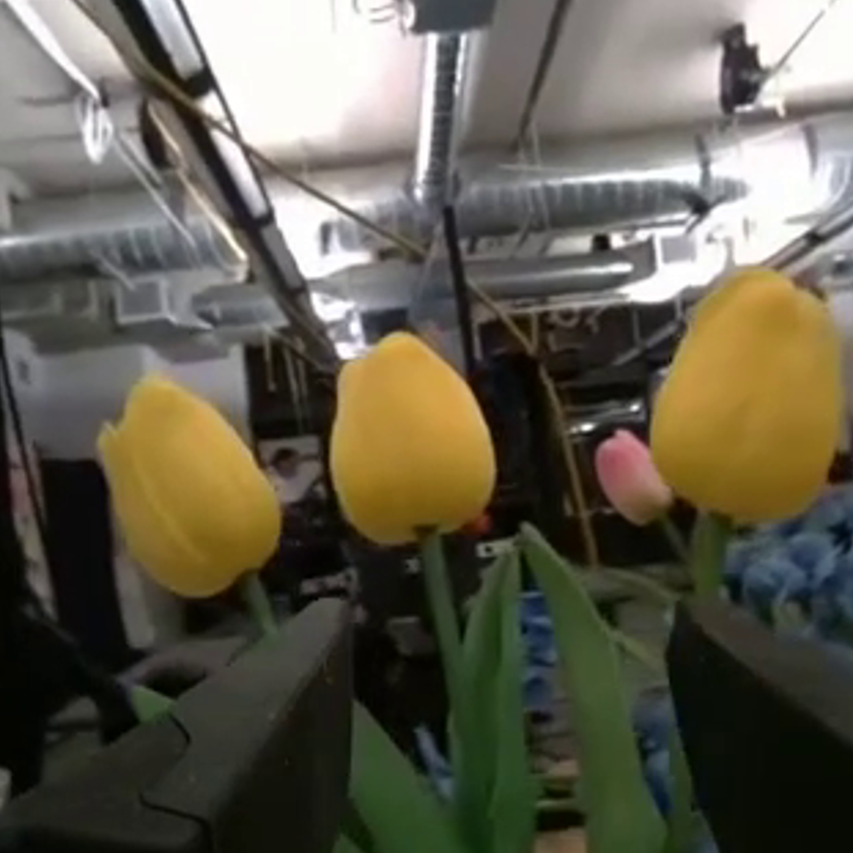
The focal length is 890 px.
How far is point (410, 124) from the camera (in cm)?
395.8
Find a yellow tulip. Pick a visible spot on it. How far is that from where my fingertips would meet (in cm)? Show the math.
Where the fingertips would meet: at (522, 635), depth ≈ 10.9 cm
Yellow tulip: at (412, 448), depth ≈ 19.0 cm
Ahead = object depth - fingertip depth = 19.0 - 10.9 = 8.1 cm
Right of the fingertips ≈ -1.5 cm
Down from the fingertips ≈ -2.6 cm
Total distance = sqrt(ahead^2 + right^2 + down^2) = sqrt(8.1^2 + (-1.5)^2 + (-2.6)^2) = 8.6 cm
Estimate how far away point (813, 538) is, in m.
0.321
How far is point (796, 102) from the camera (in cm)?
416.6
